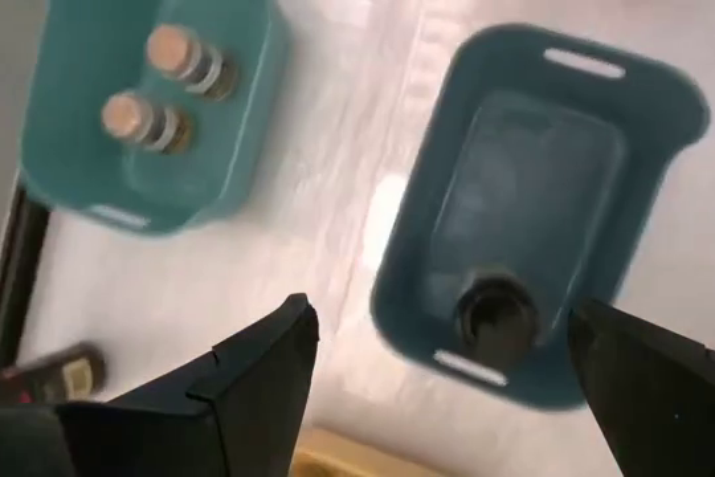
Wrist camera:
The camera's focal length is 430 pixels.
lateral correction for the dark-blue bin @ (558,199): Right
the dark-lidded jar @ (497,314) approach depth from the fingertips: 10 cm
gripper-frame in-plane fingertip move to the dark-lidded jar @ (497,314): Right by 4 cm; down by 5 cm
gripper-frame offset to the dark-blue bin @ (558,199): Right by 10 cm; down by 2 cm; forward by 21 cm
